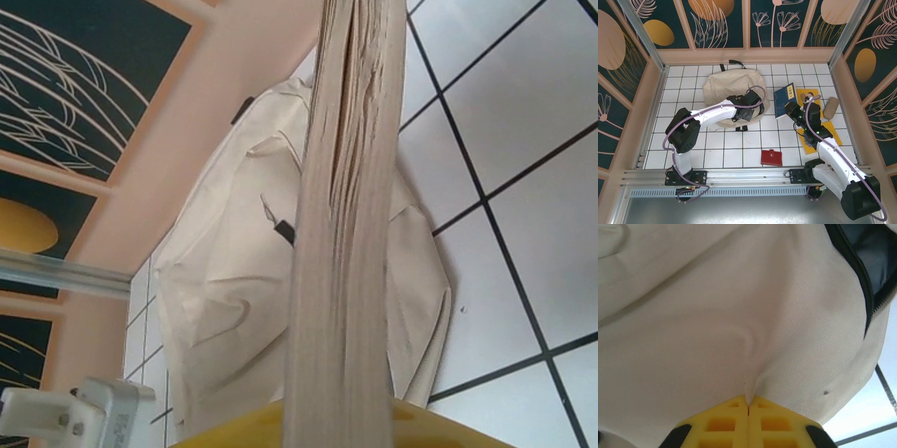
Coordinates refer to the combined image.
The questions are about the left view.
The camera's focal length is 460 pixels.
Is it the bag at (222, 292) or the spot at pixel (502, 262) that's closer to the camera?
the spot at pixel (502, 262)

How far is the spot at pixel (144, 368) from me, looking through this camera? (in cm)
roughly 70.4 cm

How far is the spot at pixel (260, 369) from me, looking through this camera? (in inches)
roughly 15.2 in

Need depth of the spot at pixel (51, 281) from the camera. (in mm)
roughly 863 mm

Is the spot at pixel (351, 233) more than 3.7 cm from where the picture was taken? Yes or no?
yes

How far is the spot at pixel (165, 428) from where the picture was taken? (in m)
roughly 0.579 m

